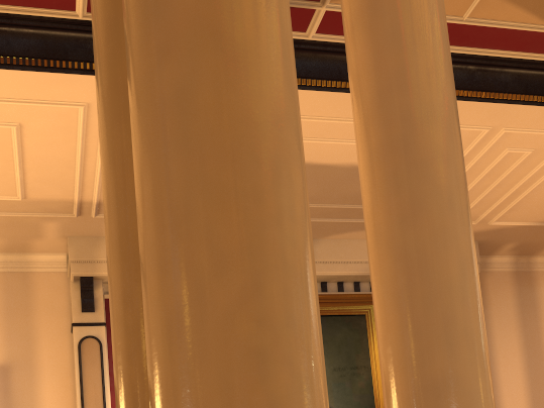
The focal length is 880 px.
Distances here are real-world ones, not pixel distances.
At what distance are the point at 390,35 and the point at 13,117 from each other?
5743mm

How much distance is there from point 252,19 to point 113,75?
38.8 inches

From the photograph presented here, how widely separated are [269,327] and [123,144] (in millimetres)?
1194

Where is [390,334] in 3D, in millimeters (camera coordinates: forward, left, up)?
(2709, -366, -394)

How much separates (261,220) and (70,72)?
5.40m

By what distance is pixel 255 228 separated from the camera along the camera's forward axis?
1.69m

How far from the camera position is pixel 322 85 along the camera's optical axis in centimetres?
729

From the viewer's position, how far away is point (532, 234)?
11.9 metres

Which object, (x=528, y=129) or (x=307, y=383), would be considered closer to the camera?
(x=307, y=383)

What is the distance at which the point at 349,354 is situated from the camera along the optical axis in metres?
11.2

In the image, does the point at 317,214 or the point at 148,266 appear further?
the point at 317,214

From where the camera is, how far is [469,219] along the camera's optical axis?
2.87 m

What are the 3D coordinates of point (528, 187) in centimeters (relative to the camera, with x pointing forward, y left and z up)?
(1042, -297, 21)

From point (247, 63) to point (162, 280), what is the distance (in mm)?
455

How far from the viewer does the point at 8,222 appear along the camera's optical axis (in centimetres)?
1012

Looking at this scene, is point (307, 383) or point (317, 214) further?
point (317, 214)

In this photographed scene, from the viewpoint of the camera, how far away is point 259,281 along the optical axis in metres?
1.65

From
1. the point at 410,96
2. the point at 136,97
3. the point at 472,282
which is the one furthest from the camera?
the point at 410,96

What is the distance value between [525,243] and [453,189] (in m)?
9.81

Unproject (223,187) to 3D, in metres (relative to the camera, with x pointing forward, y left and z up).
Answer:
(1.71, 0.09, 0.03)

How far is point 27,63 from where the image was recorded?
6.75 m

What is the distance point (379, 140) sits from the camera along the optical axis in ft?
9.60

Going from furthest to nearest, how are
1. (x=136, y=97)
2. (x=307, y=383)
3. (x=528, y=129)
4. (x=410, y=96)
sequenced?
1. (x=528, y=129)
2. (x=410, y=96)
3. (x=136, y=97)
4. (x=307, y=383)
